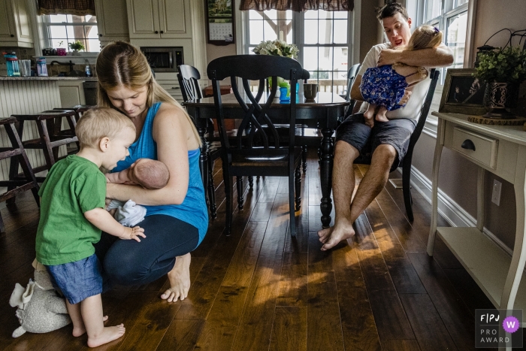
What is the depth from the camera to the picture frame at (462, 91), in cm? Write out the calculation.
Edges: (442, 91), (485, 91)
Physical size across the line of sight ~ 19.4 cm
Apparent size = 485 - 442 = 43 px
Focal length ~ 410 px
Distance from the camera = focal length * physical size / apparent size = 410 * 19.4 / 43 = 185.0 cm
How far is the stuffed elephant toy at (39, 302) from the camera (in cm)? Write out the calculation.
Edges: (36, 258), (36, 333)
Physical size across the line of sight ~ 27.5 cm
Apparent size = 333 - 258 = 75 px
Distance from the camera = focal length * physical size / apparent size = 410 * 27.5 / 75 = 150.3 cm
